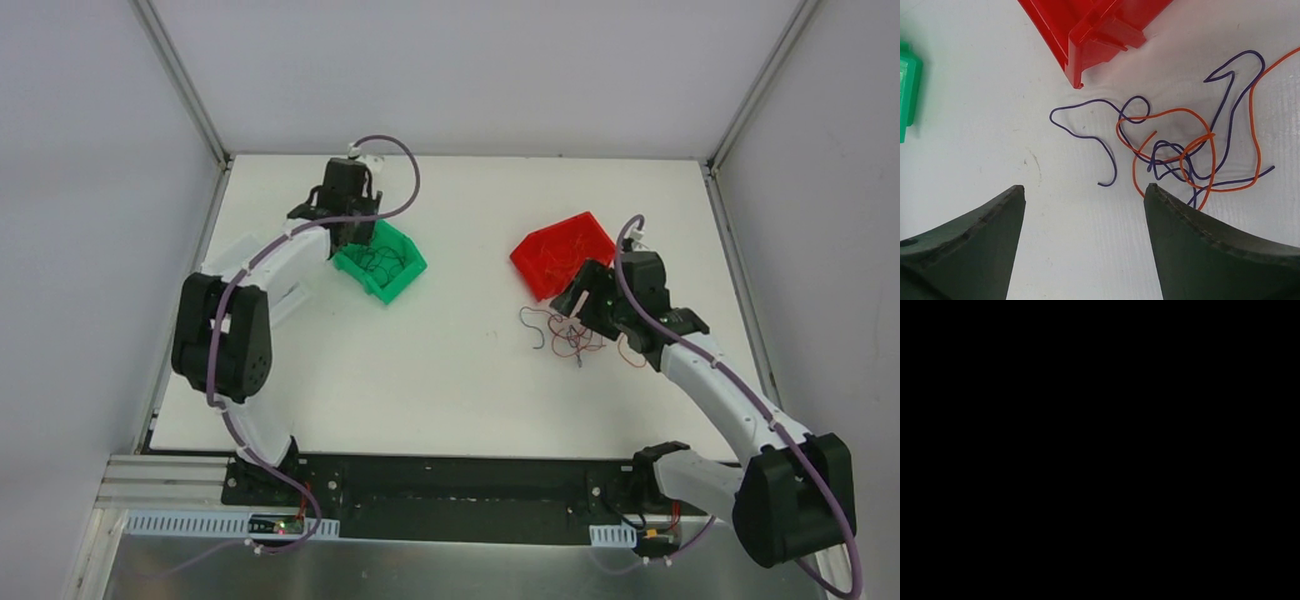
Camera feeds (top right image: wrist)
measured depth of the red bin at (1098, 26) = 0.153 meters
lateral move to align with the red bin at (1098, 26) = 0.007 meters right
